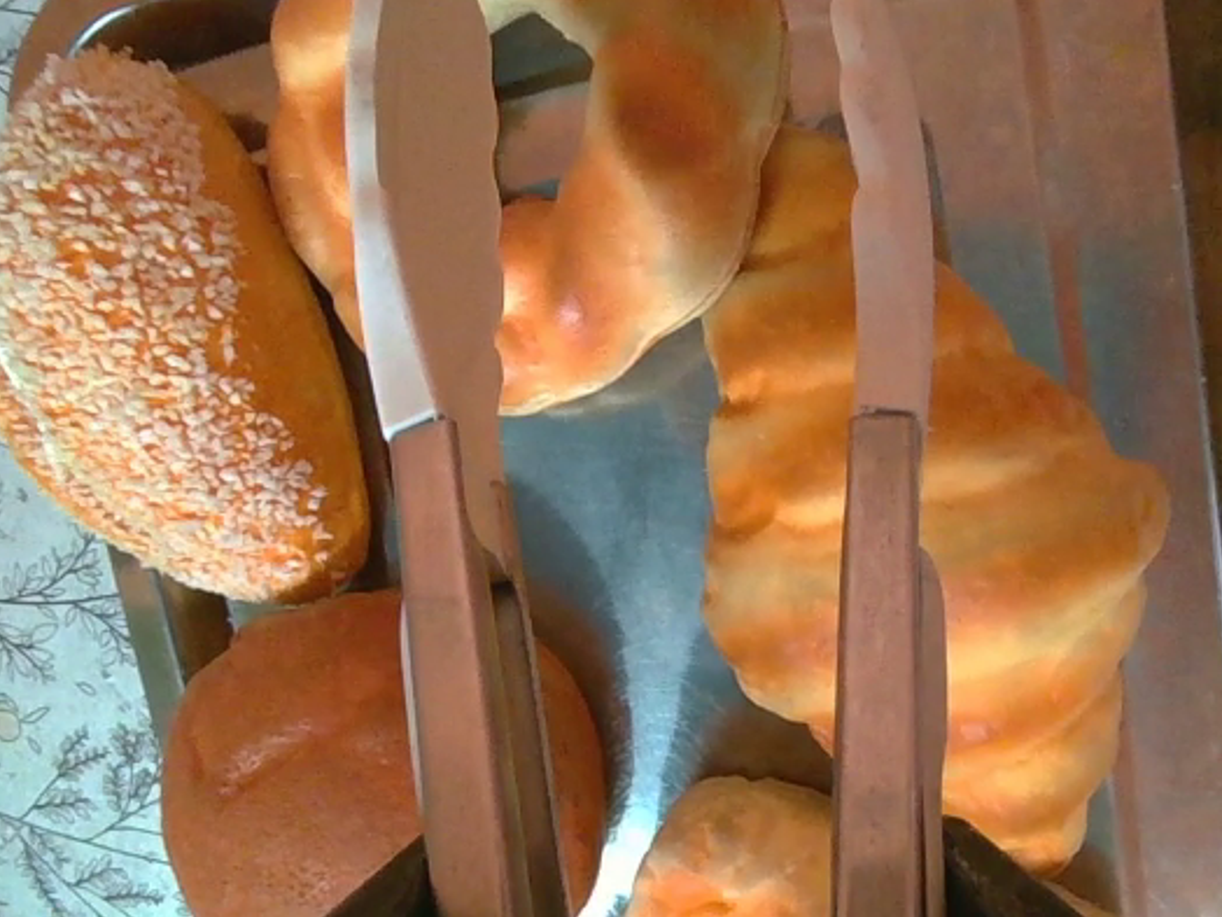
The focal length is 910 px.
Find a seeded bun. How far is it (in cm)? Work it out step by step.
Pixel: (150, 353)
Opposite edges: (34, 84), (255, 601)
Apparent size = √((255 - 34)² + (601 - 84)²) = 562 px
Actual size ≈ 10.2 cm
Depth = focal length × actual size / apparent size = 910 × 10.2 / 562 = 16.5 cm
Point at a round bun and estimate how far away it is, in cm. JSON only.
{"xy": [290, 799], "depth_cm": 16.8}
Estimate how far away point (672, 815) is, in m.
0.175
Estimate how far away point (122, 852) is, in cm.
23.7
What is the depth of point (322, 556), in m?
0.185
